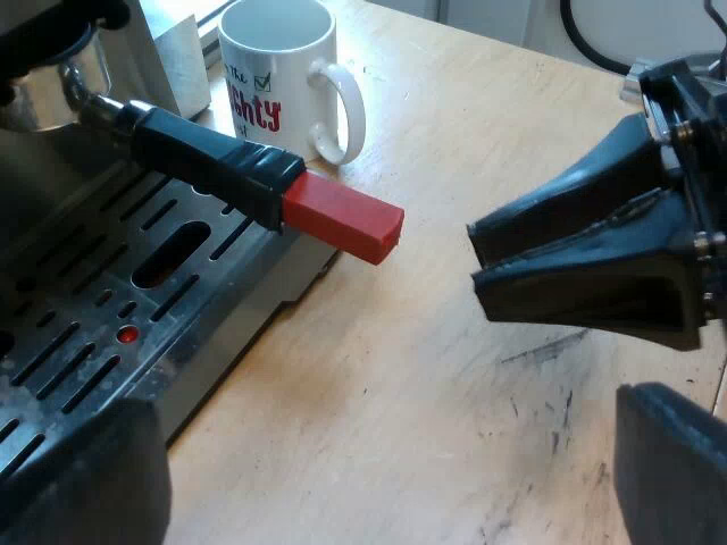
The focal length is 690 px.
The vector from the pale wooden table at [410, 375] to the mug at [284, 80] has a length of 21.7 centimetres.
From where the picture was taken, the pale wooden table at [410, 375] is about 40.3 centimetres away.
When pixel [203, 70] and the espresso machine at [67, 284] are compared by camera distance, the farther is pixel [203, 70].
